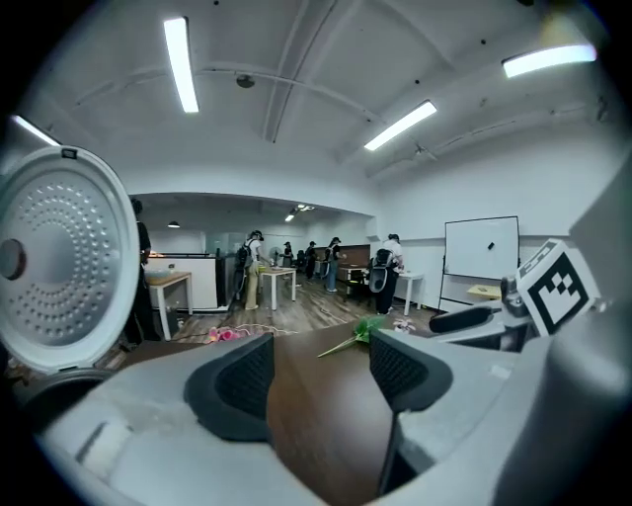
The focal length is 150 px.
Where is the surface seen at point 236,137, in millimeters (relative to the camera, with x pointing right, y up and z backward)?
(-1626, 2311, -2169)

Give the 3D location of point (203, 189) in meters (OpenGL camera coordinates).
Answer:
(-2.037, 1.200, -2.058)

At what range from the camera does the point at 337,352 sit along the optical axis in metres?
0.483

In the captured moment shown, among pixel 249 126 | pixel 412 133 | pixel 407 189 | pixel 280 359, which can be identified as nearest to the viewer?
pixel 280 359

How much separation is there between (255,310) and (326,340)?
7.907ft

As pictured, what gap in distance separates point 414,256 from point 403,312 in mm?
1201

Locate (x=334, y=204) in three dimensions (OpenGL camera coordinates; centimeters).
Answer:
(27.6, 117.5, -310.7)

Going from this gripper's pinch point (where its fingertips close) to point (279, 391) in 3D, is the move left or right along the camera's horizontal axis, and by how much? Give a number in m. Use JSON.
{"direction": "left", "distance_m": 0.115}

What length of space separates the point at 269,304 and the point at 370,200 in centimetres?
340.0

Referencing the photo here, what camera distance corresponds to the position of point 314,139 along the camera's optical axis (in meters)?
2.538

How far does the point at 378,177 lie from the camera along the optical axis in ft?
11.245

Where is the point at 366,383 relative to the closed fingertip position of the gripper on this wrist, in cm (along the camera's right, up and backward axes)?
(11.7, -29.5, -22.2)

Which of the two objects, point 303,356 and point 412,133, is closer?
point 303,356

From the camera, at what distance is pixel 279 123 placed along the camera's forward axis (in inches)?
78.92

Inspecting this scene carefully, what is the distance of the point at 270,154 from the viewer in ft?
8.186

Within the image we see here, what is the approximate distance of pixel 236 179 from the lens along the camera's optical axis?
2.289 m

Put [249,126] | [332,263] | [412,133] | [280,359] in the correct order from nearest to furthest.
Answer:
[280,359]
[412,133]
[249,126]
[332,263]

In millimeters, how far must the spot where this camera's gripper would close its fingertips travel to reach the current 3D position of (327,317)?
2521

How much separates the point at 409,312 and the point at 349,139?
3.589 metres

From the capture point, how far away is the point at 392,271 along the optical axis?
2462 millimetres

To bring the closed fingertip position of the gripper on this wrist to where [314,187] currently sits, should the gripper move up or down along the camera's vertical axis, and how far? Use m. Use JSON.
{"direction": "up", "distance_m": 1.528}

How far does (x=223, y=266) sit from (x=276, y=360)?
245.6 cm

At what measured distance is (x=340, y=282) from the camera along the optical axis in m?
5.175

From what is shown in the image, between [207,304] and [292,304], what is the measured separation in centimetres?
162.0

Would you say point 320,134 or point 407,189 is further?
point 407,189

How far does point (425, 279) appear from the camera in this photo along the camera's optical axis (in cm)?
265.5

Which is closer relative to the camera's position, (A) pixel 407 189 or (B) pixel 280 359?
(B) pixel 280 359
